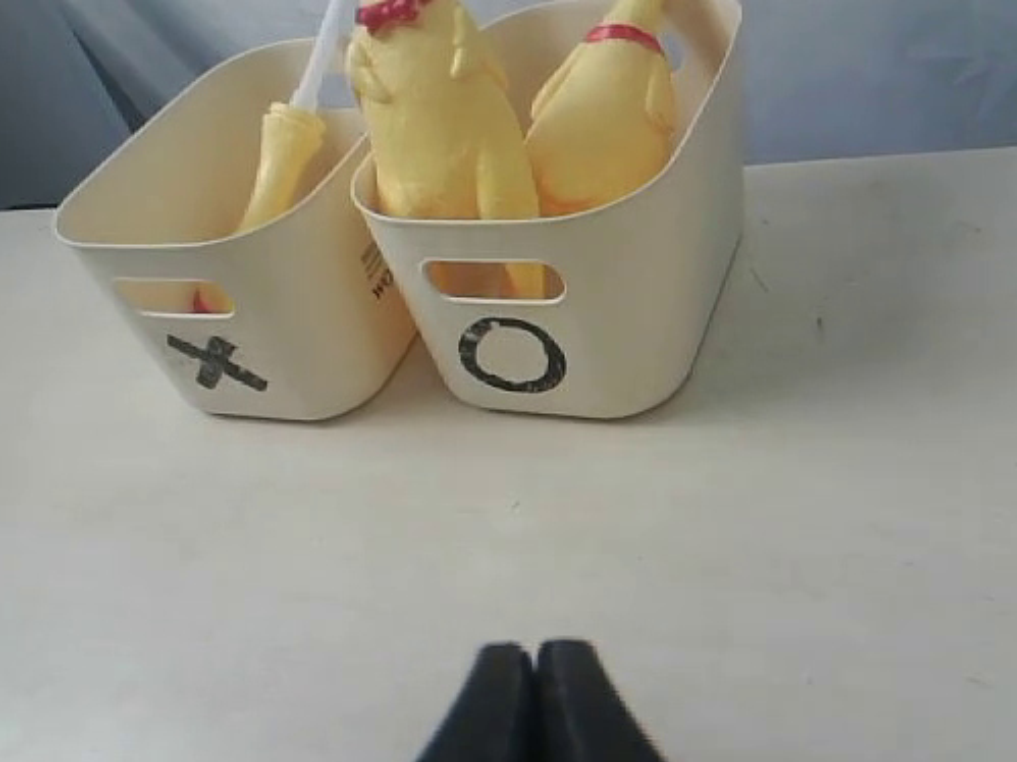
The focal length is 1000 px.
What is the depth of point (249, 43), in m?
0.961
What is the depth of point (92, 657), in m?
0.529
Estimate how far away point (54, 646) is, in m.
0.541
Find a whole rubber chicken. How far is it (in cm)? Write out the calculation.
Position in the image: (600, 141)
Edges: (532, 115), (676, 96)
Span in the image = √((676 − 532)² + (115 − 96)²) = 145 px
Physical span ≈ 8.4 cm
Distance from the camera = focal length × physical span ÷ span in the image = 1000 × 8.4 ÷ 145 = 57.9 cm
